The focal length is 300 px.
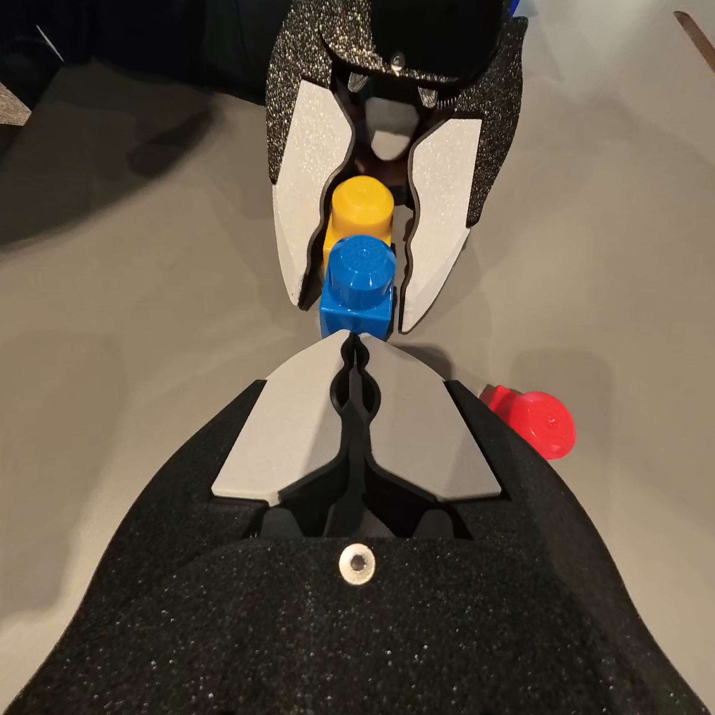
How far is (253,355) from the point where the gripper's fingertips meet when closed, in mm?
57

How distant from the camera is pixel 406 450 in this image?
72mm

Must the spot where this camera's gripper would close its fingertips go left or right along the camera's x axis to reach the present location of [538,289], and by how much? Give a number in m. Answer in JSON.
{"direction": "right", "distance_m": 0.114}

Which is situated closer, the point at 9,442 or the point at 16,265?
the point at 9,442

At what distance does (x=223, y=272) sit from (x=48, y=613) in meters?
0.165

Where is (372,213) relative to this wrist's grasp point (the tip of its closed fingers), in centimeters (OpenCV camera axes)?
(0.7, -5.0, -1.8)

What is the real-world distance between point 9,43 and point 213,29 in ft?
0.459

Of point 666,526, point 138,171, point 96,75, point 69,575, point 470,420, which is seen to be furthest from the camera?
point 96,75

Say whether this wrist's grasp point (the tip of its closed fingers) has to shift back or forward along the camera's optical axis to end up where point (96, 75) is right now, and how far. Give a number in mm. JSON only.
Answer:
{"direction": "forward", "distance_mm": 85}

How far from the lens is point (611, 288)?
19.2cm

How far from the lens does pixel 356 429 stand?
0.149m

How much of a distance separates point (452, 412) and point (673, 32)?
0.534 meters

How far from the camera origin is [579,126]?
0.250 metres

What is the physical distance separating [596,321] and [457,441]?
0.167 meters

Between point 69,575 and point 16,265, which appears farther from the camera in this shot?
point 16,265

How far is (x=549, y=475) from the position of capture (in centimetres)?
6.6

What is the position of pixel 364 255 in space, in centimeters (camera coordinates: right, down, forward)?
(0.3, -3.9, 11.6)

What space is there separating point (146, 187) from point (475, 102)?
0.647ft

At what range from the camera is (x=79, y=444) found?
5.39 inches

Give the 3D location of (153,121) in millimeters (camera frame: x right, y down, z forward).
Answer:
(-146, -169, 215)

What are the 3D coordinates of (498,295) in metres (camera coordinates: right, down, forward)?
(0.086, -0.038, 0.184)

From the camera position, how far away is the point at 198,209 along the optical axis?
0.624ft

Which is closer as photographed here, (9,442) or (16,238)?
(9,442)

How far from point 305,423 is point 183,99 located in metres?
0.283

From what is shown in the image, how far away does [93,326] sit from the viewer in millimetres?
158

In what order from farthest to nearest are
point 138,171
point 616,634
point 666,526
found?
point 138,171 > point 666,526 > point 616,634

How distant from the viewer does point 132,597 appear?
0.048 meters
